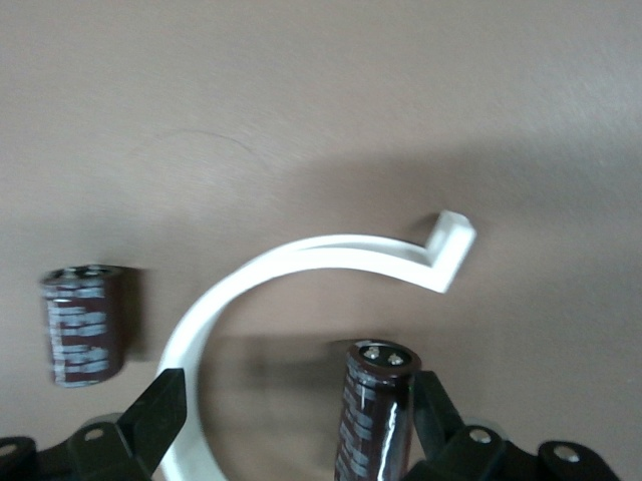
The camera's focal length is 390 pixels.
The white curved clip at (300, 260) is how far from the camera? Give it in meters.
0.141 meters

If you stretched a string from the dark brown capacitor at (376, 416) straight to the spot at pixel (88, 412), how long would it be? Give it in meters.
0.150 meters

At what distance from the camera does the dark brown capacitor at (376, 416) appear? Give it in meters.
0.142 meters

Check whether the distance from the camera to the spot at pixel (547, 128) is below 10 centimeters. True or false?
False

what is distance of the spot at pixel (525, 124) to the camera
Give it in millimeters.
148 millimeters

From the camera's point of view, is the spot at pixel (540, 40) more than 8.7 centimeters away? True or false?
True

